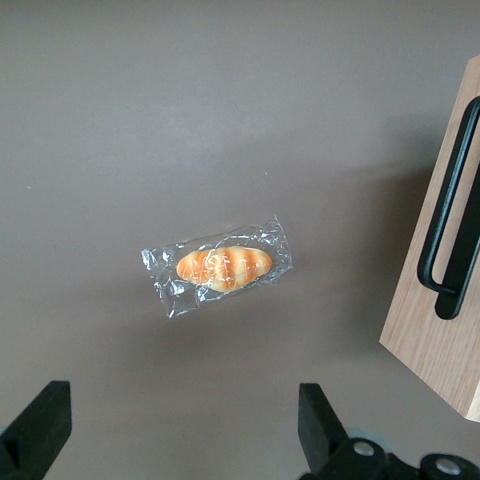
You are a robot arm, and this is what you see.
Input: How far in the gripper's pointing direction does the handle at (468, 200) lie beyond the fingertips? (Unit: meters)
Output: 0.170 meters forward.
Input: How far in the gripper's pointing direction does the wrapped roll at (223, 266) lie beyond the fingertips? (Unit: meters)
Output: 0.358 meters forward.
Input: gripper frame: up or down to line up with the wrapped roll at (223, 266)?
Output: You'd move down.
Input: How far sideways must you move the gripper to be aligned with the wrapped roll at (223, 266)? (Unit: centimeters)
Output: Something like 3.1 centimeters to the right.
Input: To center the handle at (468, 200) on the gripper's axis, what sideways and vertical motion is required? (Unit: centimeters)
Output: The gripper should go 22.9 centimeters to the right and 6.2 centimeters up.
